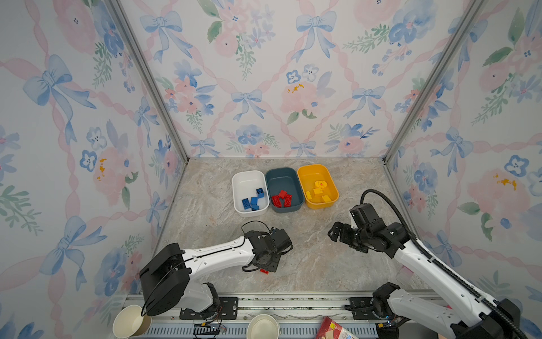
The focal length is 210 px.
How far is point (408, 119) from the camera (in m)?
1.039
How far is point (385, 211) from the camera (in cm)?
101.7
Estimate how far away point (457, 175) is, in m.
0.792
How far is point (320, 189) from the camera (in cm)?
105.2
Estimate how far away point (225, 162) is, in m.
1.213
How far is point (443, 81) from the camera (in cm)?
86.2
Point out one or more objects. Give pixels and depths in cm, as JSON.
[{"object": "yellow plastic container", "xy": [319, 189], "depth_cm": 105.2}, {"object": "yellow lego duck piece", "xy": [319, 185], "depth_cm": 107.0}]
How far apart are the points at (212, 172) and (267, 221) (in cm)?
43.6
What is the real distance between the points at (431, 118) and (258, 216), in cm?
88.9
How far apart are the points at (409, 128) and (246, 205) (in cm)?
90.6
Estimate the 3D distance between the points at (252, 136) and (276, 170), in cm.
24.0
